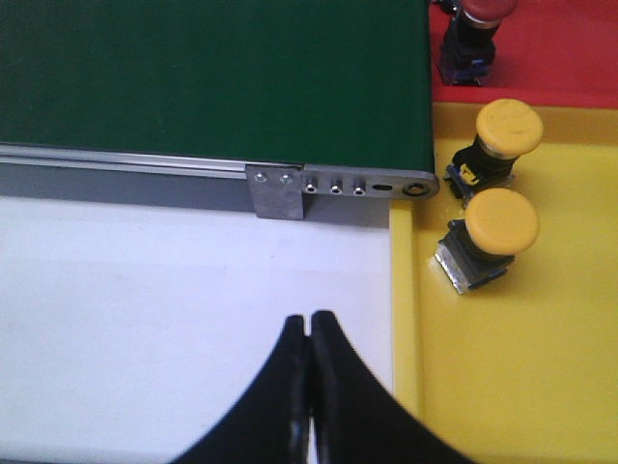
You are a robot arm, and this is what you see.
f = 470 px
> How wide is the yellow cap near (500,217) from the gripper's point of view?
About 3.7 cm.
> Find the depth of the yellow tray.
About 29.2 cm.
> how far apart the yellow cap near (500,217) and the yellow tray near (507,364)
About 10.1 cm.
